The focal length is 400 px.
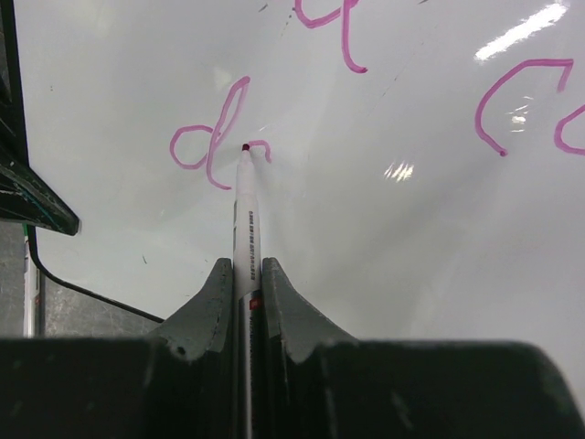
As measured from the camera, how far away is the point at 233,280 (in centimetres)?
11.9

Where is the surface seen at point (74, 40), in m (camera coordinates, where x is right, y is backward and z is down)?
(-0.092, -0.158, -0.076)

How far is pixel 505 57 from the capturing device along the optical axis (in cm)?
14.6

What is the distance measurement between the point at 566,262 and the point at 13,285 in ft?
1.147

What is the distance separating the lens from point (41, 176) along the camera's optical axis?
0.209 m

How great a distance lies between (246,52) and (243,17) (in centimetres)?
1.3

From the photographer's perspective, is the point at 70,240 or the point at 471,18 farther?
the point at 70,240

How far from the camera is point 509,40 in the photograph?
14.3cm

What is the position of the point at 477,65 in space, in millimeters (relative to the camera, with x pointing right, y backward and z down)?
(66, -149, -56)

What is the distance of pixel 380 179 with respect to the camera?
0.183m

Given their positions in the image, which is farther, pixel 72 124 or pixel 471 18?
pixel 72 124

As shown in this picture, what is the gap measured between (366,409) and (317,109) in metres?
0.147

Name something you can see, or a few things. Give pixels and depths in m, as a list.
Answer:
- white marker [245,219]: 0.141 m

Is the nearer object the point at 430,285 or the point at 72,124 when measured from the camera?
the point at 72,124

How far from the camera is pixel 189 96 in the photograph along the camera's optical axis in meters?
0.168

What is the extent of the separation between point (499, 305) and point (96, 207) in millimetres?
230

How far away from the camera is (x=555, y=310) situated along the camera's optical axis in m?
0.219

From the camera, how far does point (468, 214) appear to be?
189mm
